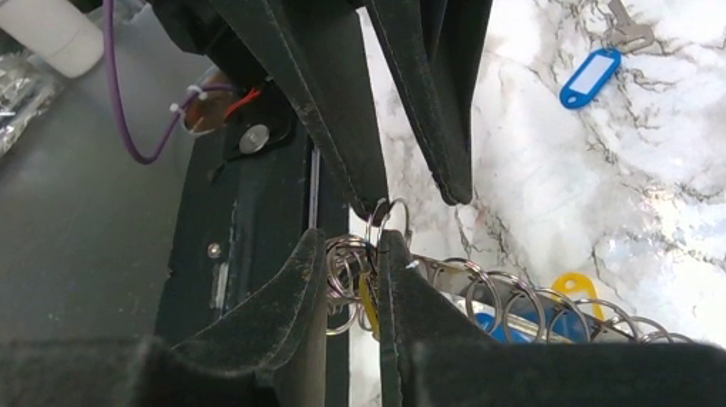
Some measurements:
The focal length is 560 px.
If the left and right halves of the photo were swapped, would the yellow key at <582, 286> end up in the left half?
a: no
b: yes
b
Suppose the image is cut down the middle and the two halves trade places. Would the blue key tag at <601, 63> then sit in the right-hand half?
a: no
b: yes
a
